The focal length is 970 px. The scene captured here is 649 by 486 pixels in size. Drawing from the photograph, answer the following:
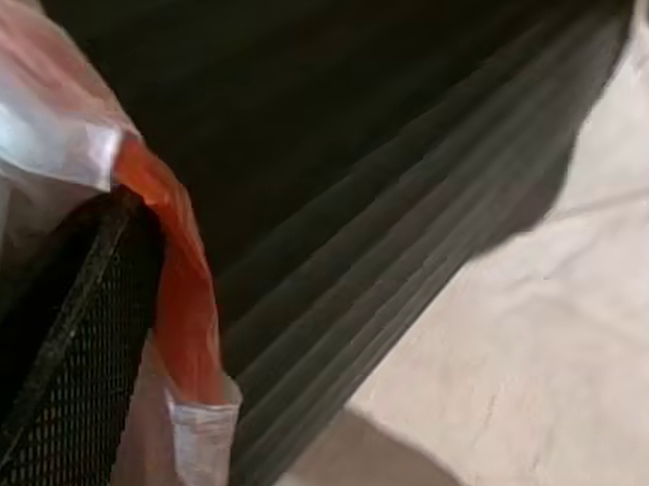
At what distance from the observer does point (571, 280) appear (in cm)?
40.0

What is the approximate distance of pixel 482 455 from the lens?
46.4cm

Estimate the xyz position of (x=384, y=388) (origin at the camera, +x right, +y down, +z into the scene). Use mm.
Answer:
(31, 72, 484)

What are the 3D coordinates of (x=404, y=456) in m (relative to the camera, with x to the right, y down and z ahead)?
(0.041, 0.108, 0.489)

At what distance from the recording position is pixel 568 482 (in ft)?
1.458

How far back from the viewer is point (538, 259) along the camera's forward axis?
1.328ft

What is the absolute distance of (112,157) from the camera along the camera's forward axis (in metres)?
0.103

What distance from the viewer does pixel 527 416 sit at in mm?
440

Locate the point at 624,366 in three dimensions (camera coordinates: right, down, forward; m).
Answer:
(0.128, 0.052, 0.402)

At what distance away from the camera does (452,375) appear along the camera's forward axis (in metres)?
0.453

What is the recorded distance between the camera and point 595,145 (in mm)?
369

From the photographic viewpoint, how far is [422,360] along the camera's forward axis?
0.462 meters
